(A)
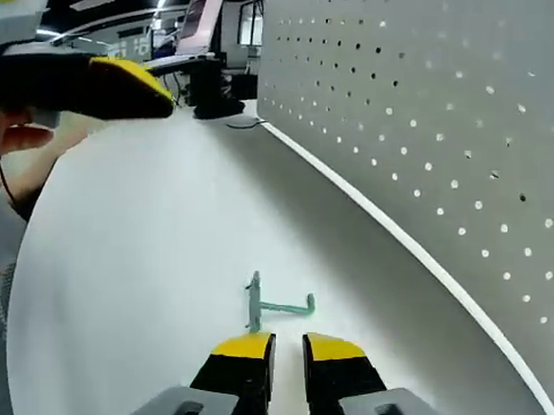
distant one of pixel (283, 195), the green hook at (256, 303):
pixel (283, 195)
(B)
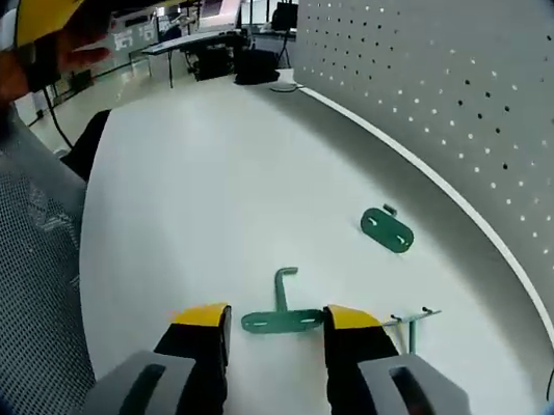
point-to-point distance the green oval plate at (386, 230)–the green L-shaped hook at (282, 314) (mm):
98
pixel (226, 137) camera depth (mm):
252
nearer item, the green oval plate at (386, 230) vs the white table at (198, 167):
green oval plate
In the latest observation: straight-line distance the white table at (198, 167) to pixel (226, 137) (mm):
63
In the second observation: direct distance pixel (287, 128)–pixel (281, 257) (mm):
185
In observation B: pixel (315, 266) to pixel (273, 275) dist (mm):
29
